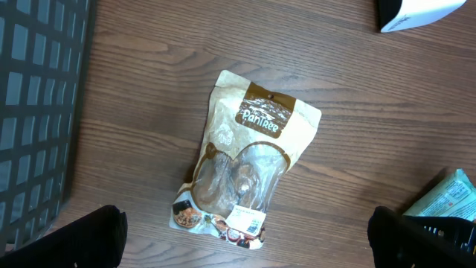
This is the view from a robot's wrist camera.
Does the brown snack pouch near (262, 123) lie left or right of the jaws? Right!
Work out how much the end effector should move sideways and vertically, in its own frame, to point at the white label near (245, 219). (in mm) Move the gripper 10 mm right and 175 mm down.
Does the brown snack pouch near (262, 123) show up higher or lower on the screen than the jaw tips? The brown snack pouch near (262, 123) is higher in the picture.
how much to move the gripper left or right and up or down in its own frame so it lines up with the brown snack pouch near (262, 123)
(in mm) Shift 32 mm right and 60 mm down.
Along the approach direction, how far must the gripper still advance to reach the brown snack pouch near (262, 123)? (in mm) Looks like 235 mm.
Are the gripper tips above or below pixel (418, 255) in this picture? The gripper tips appear above pixel (418, 255) in the picture.
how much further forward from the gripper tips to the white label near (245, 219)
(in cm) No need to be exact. It's 17 cm.
